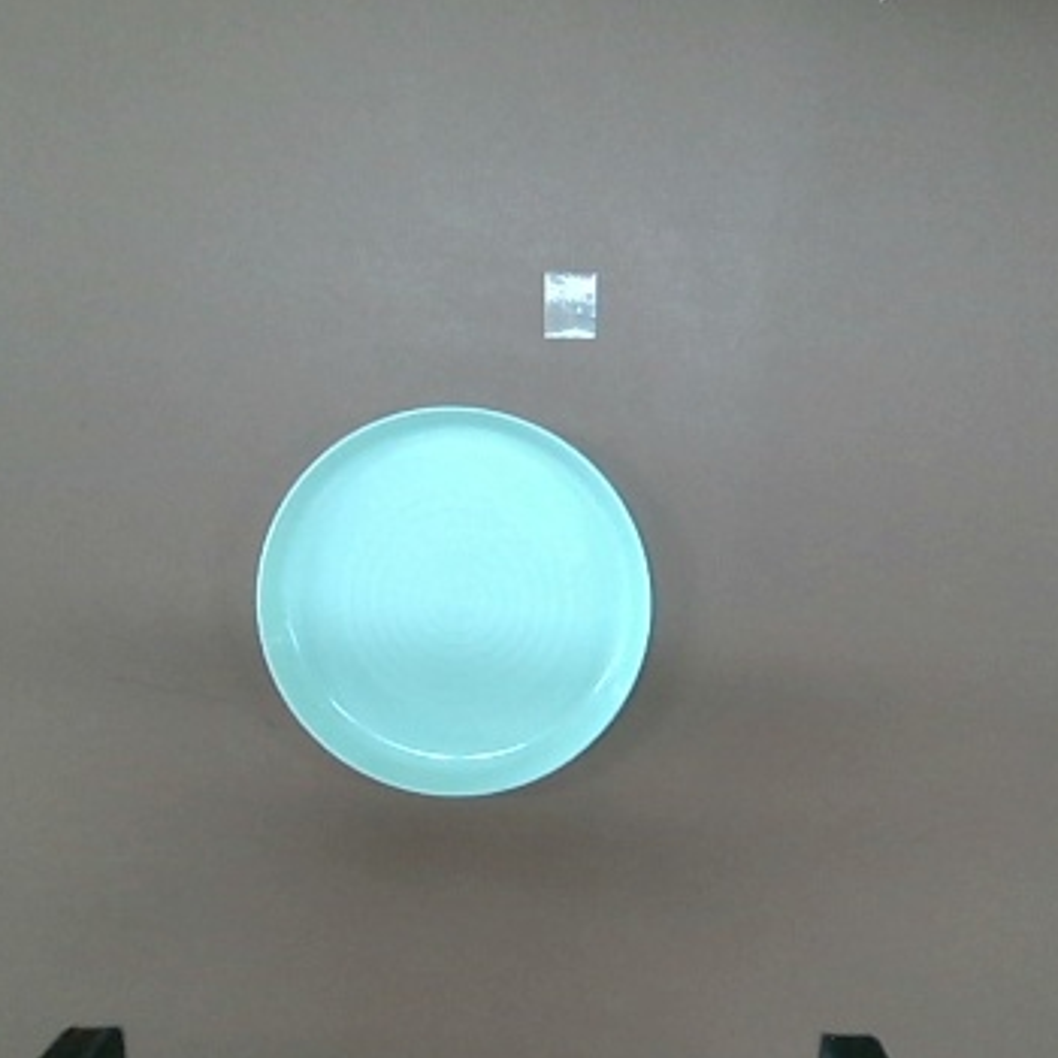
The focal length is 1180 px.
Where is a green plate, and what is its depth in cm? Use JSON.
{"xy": [457, 606], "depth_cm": 56.3}
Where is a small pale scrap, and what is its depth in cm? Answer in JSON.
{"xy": [572, 303], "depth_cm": 54.3}
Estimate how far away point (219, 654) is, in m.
0.57
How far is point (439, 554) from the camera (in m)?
0.56
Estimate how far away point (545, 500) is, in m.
0.55
